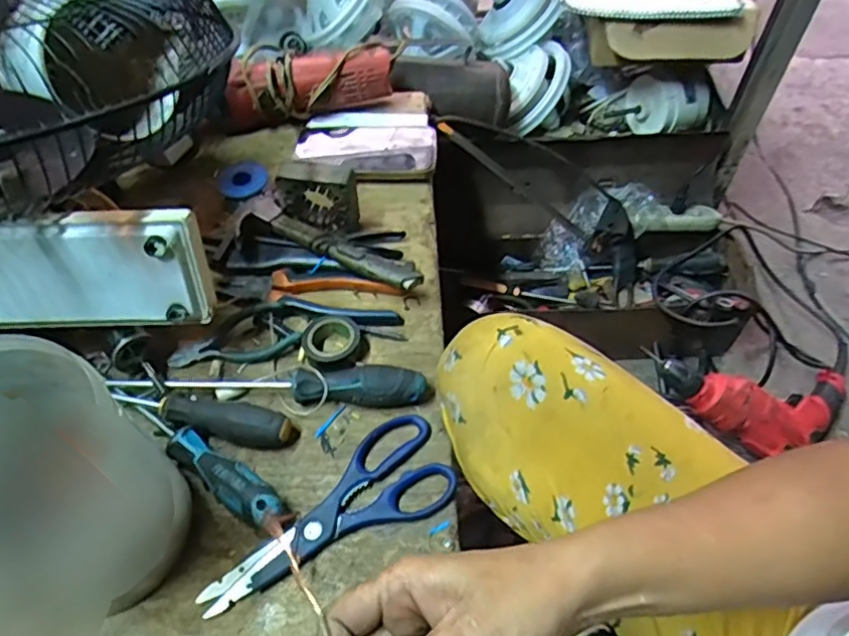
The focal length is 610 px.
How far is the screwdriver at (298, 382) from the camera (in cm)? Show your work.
Edges: (107, 386), (433, 386)
Real span across the view ~ 27.8 cm
Apparent span = 433 - 107 = 326 px
Depth = focal length * real span / apparent span = 610 * 27.8 / 326 = 52.0 cm
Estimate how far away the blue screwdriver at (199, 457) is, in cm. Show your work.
Edges: (113, 392), (277, 533)
Real span across the view ~ 17.3 cm
Apparent span = sqrt((277 - 113)**2 + (533 - 392)**2) = 216 px
Depth = focal length * real span / apparent span = 610 * 17.3 / 216 = 48.9 cm
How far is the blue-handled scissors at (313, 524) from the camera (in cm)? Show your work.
Edges: (195, 603), (456, 474)
Real span across the view ~ 22.8 cm
Apparent span = sqrt((456 - 195)**2 + (603 - 474)**2) = 291 px
Depth = focal length * real span / apparent span = 610 * 22.8 / 291 = 47.8 cm
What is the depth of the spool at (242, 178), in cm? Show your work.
Edges: (217, 180), (268, 180)
Real span across the view ~ 5.6 cm
Apparent span = 268 - 217 = 51 px
Depth = focal length * real span / apparent span = 610 * 5.6 / 51 = 67.0 cm
